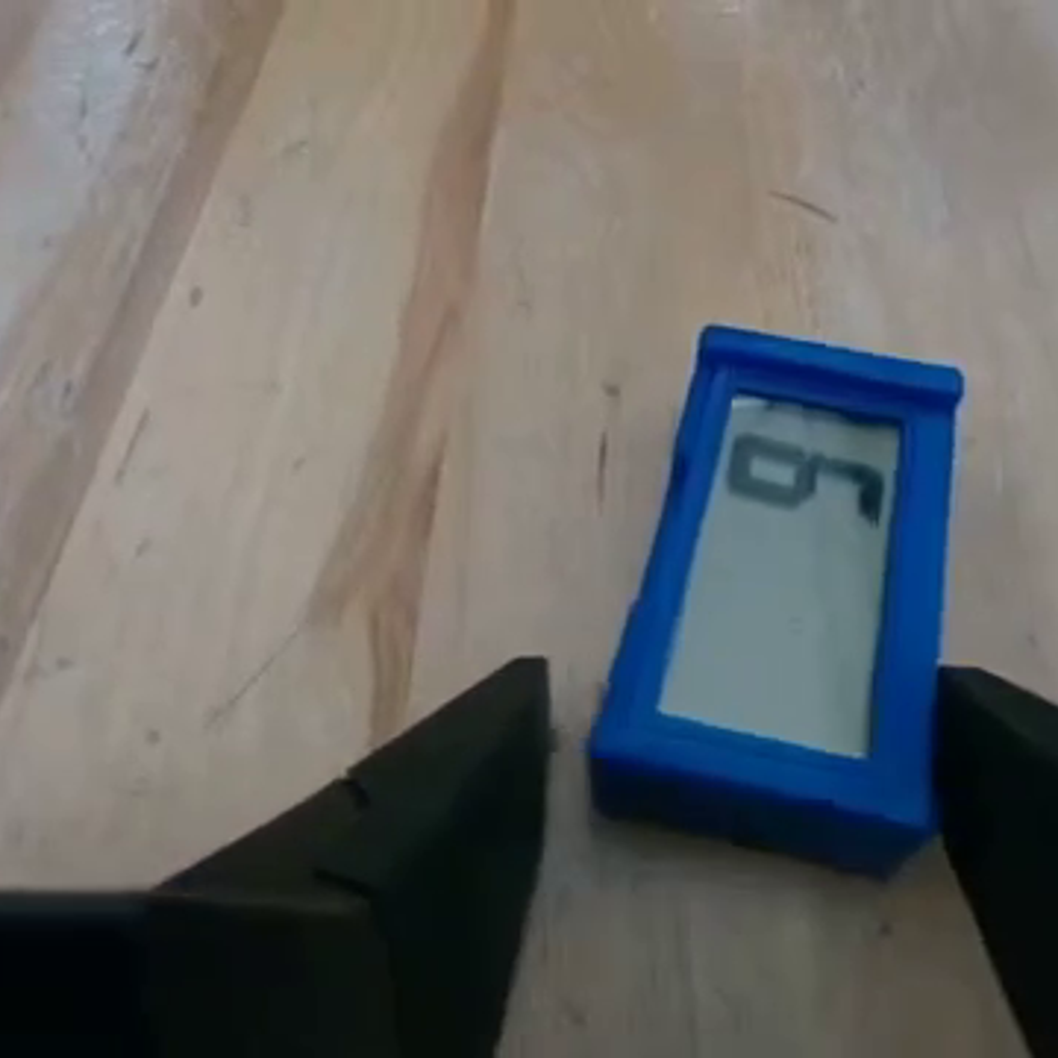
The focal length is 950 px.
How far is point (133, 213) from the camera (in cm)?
13.2
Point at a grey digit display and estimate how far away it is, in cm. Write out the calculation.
Location: (777, 621)
Endpoints: (698, 551), (882, 592)
Size in the image = √((882 - 698)² + (592 - 551)²) = 189 px
True size ≈ 1.9 cm
Distance from the camera = focal length · true size / size in the image = 950 · 1.9 / 189 = 9.6 cm
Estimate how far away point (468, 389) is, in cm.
12.1
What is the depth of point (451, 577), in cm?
10.8
